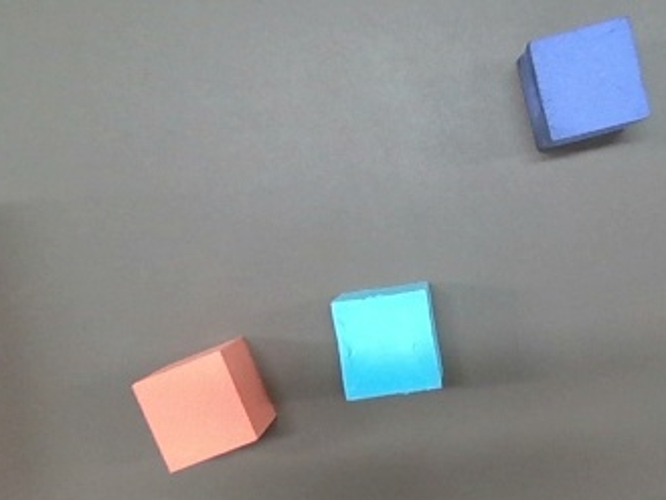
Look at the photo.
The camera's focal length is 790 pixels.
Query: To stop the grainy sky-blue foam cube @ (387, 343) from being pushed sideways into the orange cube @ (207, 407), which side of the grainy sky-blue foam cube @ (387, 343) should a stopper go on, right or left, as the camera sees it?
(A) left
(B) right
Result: A
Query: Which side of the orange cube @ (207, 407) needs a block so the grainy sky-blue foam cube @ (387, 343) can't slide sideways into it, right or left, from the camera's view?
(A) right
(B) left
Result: A
